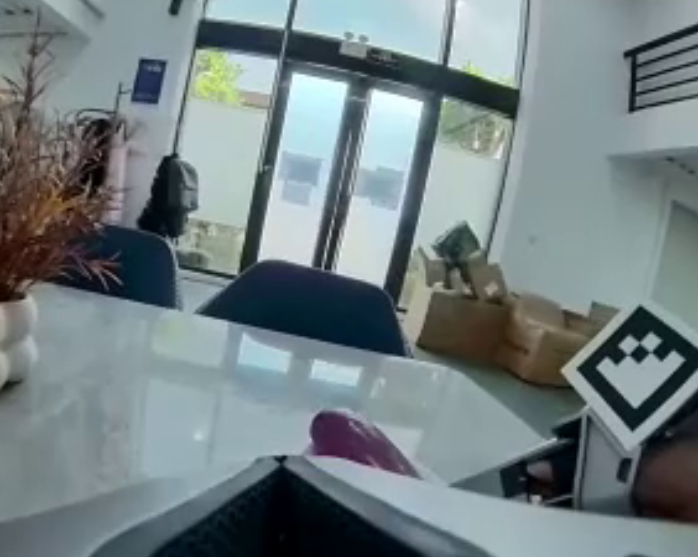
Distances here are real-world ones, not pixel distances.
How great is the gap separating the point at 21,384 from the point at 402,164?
3.964 metres

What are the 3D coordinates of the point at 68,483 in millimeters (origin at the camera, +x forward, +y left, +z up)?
(183, 177, -138)

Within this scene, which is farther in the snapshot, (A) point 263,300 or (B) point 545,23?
(B) point 545,23

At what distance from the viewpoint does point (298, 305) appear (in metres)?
0.699

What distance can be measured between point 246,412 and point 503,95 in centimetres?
451.3

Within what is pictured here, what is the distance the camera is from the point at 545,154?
385.9 cm

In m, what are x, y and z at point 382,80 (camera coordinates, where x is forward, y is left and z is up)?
(3.664, -0.397, 2.037)

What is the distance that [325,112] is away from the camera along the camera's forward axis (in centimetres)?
366.2

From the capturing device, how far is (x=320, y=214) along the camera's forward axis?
12.591ft

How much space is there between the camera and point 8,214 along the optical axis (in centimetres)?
19.2

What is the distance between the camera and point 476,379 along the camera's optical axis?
305.0 centimetres

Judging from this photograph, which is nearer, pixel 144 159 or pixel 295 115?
pixel 144 159

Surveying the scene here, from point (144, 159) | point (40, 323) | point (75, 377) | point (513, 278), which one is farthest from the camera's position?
point (513, 278)

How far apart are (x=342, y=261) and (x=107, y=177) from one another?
2.420m

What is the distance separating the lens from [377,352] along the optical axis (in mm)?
672

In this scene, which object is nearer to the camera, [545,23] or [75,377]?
[75,377]

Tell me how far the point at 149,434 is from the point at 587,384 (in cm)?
31.0

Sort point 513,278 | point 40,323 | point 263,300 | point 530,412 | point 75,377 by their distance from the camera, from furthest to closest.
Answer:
point 513,278
point 530,412
point 263,300
point 40,323
point 75,377

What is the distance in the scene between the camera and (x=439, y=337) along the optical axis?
11.136ft

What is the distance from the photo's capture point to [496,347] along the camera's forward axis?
3.512 m

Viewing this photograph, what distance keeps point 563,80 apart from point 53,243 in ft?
16.074

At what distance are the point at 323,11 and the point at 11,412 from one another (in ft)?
14.207

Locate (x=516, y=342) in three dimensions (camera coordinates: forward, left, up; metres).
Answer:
(3.341, -1.515, -0.572)
